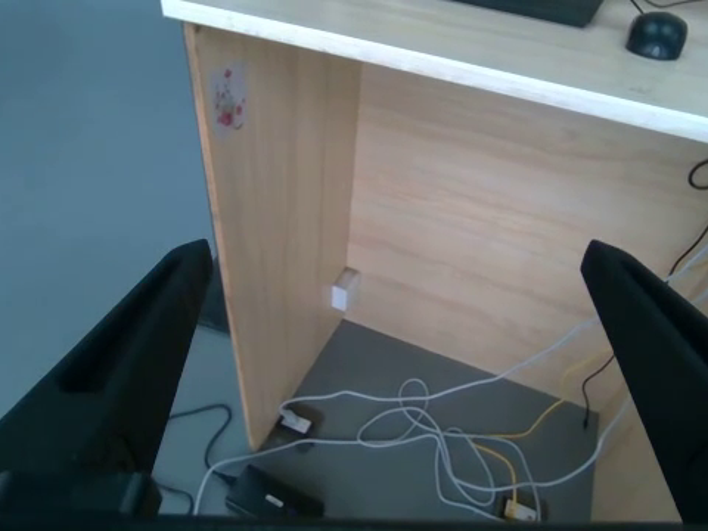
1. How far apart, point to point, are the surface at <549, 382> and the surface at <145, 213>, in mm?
Estimated: 1378 mm.
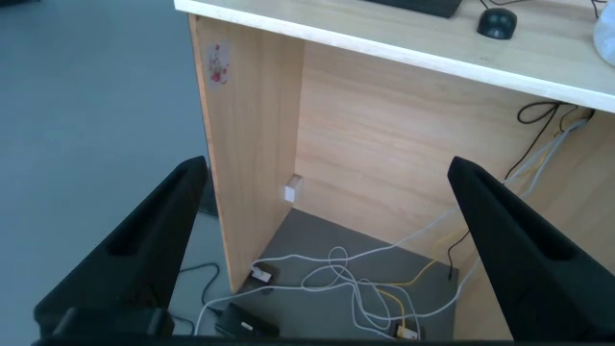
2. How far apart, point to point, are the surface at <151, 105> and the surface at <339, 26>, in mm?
Estimated: 1658 mm.
